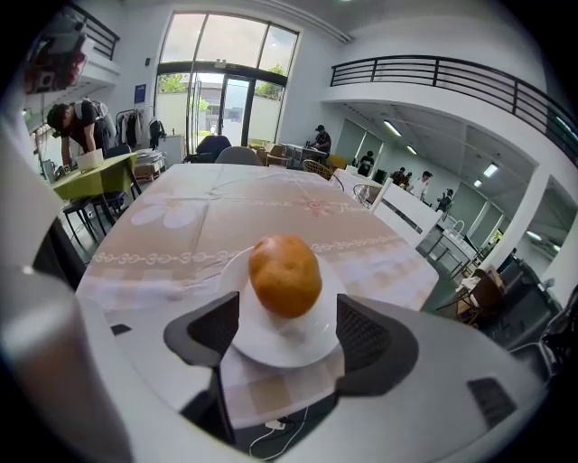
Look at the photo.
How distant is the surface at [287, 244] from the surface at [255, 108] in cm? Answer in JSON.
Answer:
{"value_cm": 468.6}
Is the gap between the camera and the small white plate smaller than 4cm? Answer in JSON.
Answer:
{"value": false}
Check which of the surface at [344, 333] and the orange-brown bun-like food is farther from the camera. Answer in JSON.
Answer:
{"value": "orange-brown bun-like food"}
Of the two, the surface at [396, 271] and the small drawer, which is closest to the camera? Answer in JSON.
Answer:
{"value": null}
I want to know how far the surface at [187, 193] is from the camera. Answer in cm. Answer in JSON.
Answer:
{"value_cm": 28.5}
